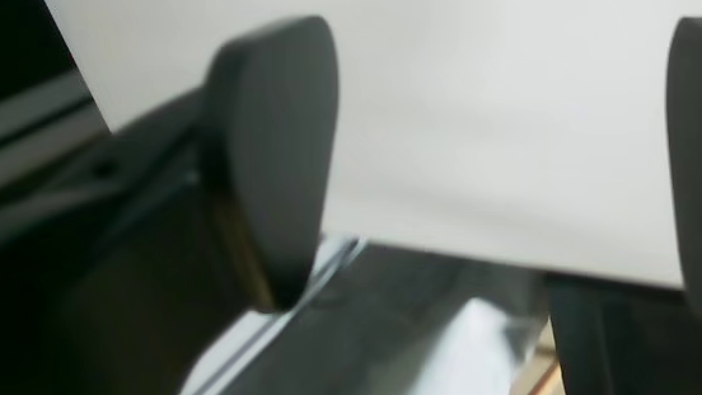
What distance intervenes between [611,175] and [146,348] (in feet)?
0.52

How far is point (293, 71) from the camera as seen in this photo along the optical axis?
10.3cm

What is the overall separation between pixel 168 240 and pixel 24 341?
0.02m

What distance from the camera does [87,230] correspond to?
77mm

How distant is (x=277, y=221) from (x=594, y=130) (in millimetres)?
133

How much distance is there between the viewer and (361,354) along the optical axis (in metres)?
0.75

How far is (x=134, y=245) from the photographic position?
0.267 feet

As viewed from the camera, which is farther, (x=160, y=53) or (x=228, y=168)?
(x=160, y=53)

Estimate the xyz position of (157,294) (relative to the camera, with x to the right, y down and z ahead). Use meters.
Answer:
(-0.020, 0.010, 0.086)

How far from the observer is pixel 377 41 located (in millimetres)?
240

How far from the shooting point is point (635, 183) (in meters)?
0.20

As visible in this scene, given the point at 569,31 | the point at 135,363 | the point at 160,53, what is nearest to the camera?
the point at 135,363

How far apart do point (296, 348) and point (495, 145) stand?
535 millimetres

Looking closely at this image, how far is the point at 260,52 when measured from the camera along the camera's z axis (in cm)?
9.3

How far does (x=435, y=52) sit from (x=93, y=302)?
16.6 centimetres

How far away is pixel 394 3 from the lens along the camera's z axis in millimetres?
225

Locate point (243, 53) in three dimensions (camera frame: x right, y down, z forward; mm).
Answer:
(-13, -18, 91)

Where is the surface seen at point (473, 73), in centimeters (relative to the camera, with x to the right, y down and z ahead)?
(3.9, -4.0, 21.9)

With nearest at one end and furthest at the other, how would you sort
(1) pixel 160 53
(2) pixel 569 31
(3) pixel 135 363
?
(3) pixel 135 363 → (2) pixel 569 31 → (1) pixel 160 53

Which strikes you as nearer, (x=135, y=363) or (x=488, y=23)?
(x=135, y=363)

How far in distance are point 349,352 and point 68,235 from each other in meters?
0.69

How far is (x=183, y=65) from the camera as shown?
0.33 meters
